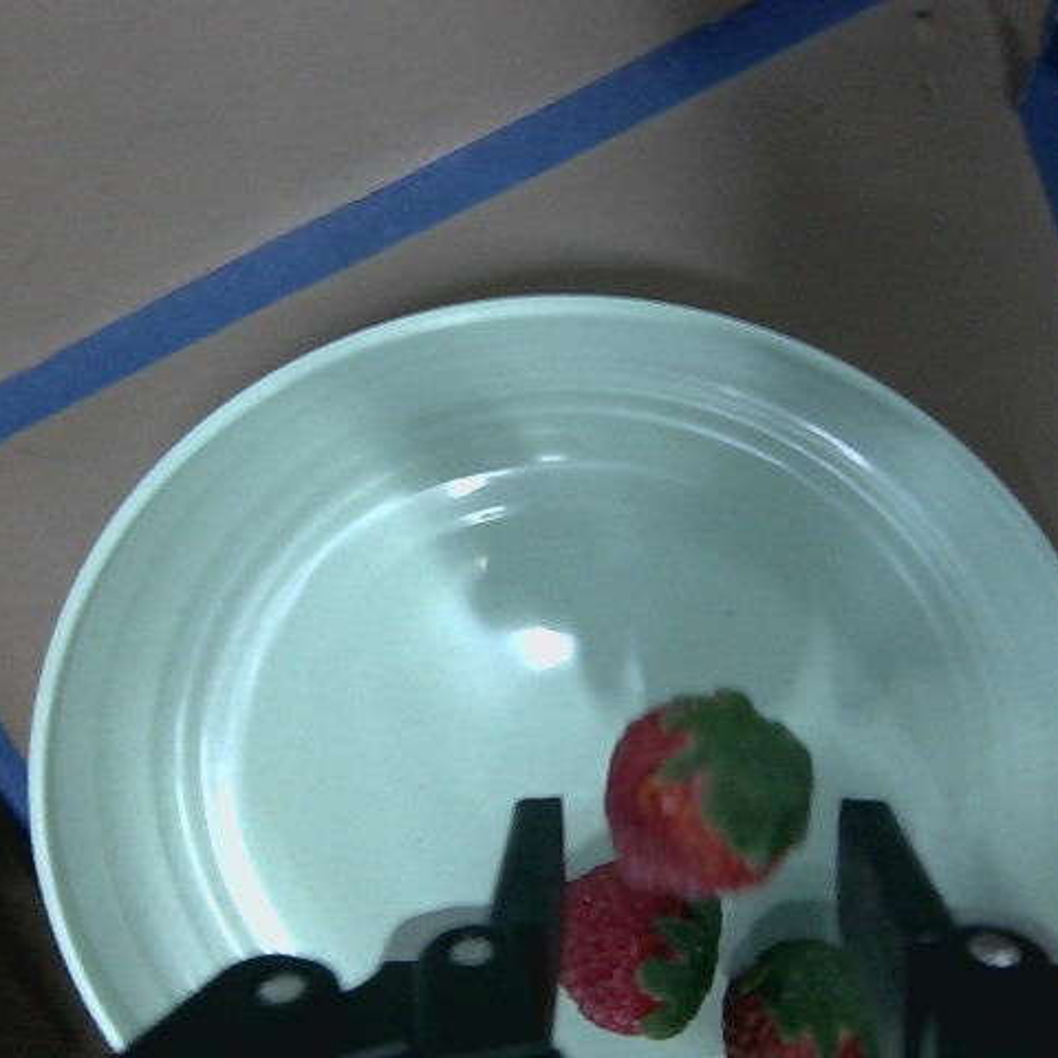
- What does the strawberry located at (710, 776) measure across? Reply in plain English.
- About 1.3 in.
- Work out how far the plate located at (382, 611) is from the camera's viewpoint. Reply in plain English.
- 7.7 in.
